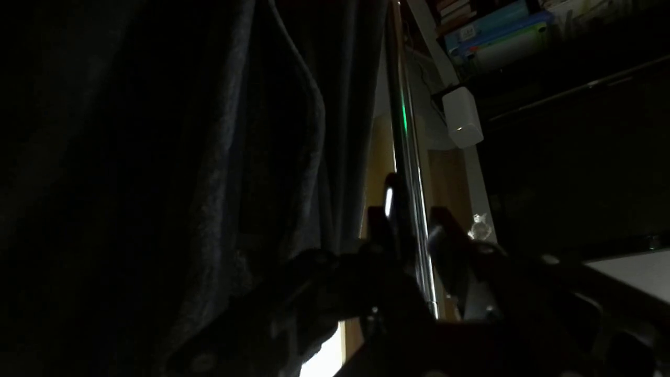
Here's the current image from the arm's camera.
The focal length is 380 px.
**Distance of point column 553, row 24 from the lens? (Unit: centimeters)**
131.0

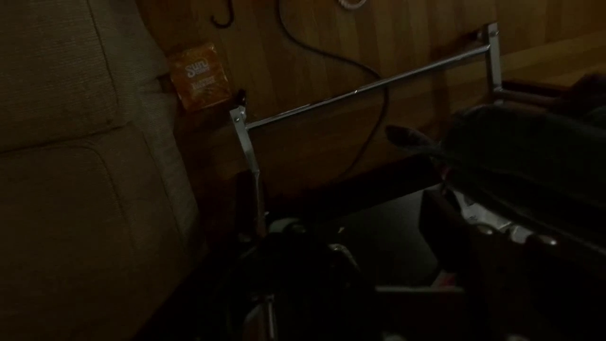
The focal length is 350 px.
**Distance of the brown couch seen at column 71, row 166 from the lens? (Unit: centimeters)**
50.7

